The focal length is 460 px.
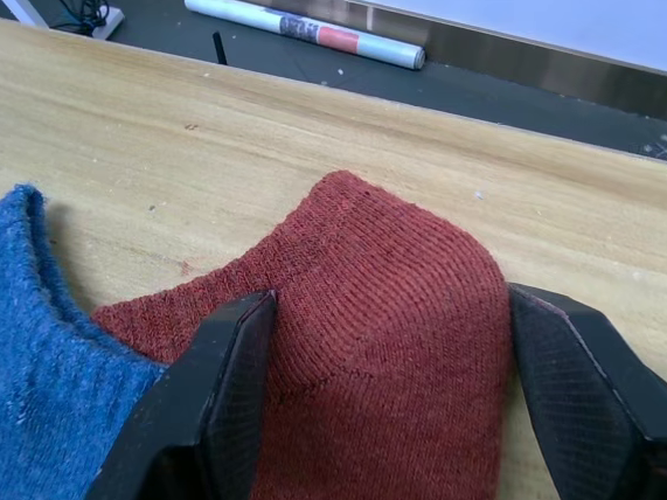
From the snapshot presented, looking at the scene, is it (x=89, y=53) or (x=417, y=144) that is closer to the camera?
(x=417, y=144)

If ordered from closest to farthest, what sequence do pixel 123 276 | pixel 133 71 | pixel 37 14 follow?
pixel 123 276
pixel 133 71
pixel 37 14

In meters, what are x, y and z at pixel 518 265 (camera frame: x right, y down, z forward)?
(0.044, 0.004, 0.107)

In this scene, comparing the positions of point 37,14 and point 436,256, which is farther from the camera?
point 37,14

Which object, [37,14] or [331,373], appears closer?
[331,373]

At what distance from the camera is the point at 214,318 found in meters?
0.093

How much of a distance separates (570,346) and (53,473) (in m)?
0.103

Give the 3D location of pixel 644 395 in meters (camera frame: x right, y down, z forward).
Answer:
(0.044, 0.020, 0.062)

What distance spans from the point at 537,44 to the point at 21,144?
945mm

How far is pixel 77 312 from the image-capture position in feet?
0.351

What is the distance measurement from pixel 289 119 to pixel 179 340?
0.232 feet

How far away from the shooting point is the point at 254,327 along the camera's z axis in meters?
0.093

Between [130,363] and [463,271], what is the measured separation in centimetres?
7.4

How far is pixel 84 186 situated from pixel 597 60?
0.974m

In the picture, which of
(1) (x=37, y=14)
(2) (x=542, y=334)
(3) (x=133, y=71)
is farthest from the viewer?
(1) (x=37, y=14)

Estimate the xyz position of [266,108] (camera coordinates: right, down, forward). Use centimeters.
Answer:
(-2.0, -4.3, 13.9)

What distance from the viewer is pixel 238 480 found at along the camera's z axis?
0.243ft

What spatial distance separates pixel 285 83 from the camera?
0.469 ft

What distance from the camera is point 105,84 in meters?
0.150

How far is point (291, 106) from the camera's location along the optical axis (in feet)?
0.454

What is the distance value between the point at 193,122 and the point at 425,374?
10.1 centimetres

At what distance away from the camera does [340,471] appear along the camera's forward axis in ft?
0.300

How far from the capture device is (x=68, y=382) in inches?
3.80
